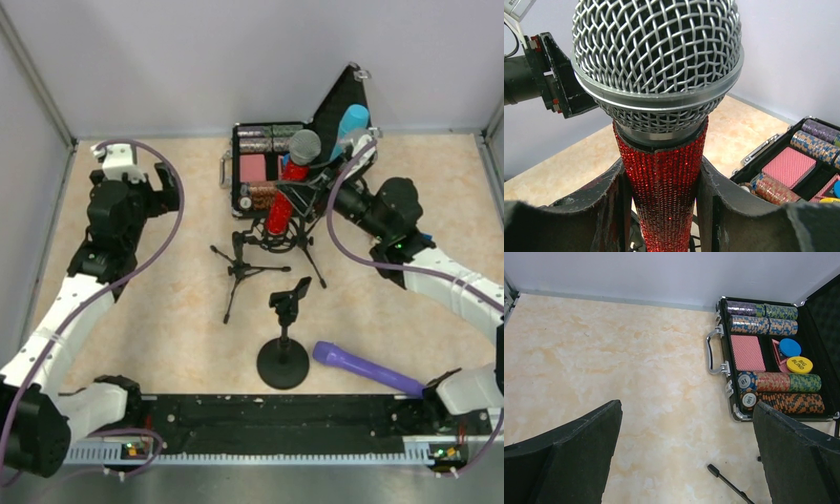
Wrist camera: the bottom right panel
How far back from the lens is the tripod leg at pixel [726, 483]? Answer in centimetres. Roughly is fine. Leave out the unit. 36
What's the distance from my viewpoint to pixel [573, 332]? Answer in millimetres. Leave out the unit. 480
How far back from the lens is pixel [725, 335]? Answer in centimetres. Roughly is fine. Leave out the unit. 47
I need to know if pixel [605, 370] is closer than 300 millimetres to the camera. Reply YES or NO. NO
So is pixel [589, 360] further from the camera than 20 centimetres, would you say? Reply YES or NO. YES
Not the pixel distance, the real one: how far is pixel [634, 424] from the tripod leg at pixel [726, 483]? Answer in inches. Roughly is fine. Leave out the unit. 7
